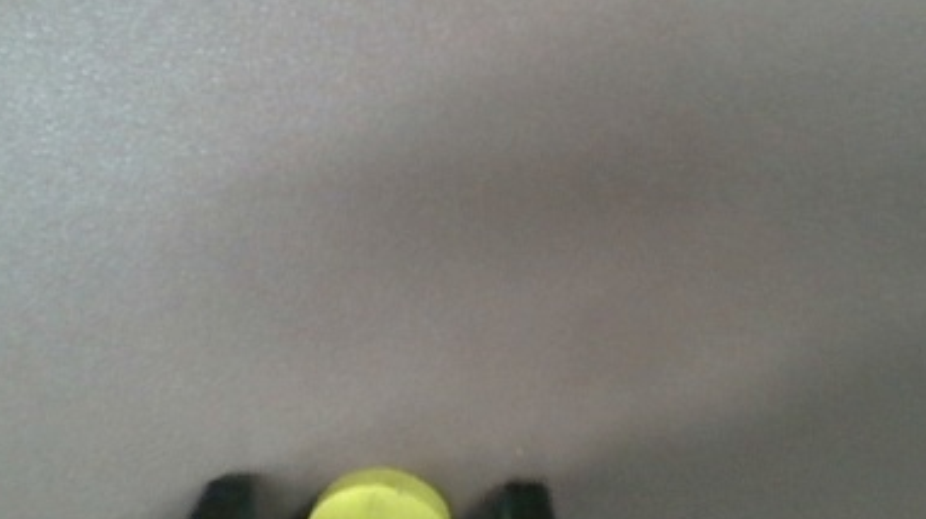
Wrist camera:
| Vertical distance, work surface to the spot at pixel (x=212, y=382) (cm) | 0.0 |
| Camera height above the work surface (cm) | 15.2 |
